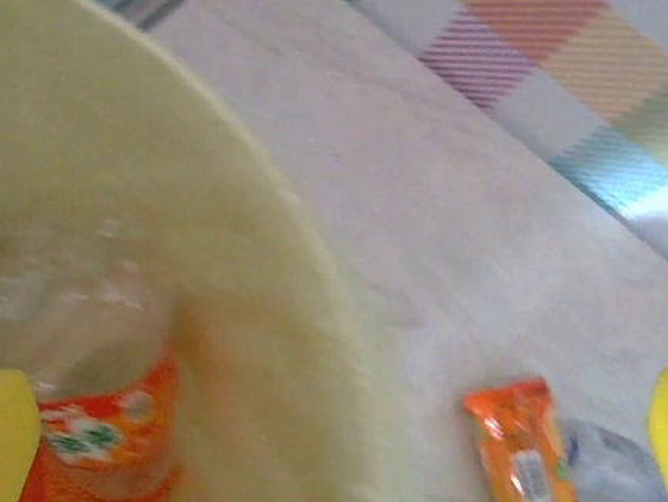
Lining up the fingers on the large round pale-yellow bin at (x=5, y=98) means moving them 10.6 centimetres left and 0.8 centimetres up.
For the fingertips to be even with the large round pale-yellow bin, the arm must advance 11.6 centimetres.
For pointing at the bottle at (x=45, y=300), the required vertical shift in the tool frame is down.
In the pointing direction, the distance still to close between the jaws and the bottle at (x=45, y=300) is 11.0 centimetres.
